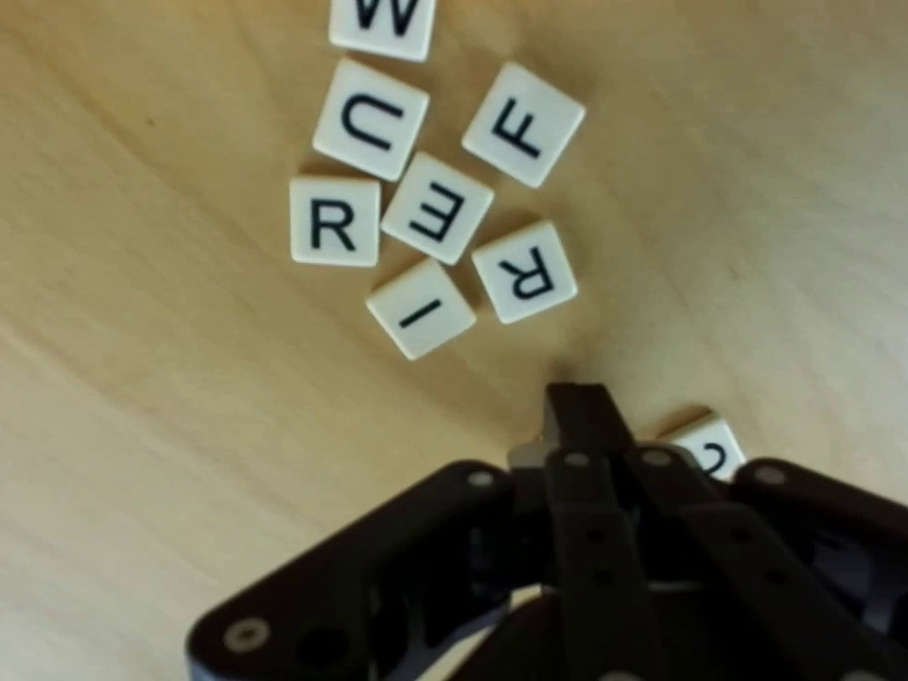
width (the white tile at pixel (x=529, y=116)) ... 19 millimeters
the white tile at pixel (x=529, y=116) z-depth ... 138 millimeters
